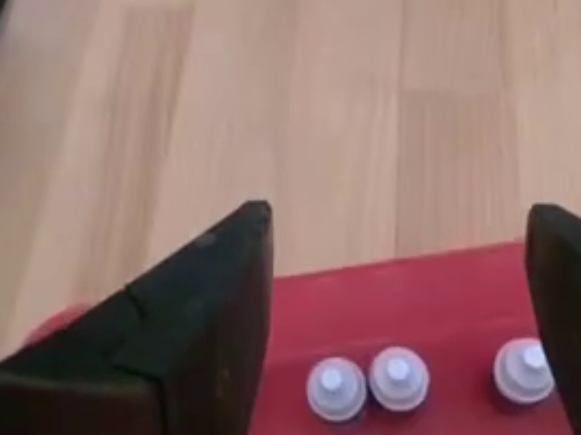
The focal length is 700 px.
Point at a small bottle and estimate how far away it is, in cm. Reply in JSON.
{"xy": [397, 367], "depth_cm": 20.0}
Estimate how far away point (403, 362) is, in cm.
20.1
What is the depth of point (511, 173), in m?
0.271
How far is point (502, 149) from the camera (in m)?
0.276
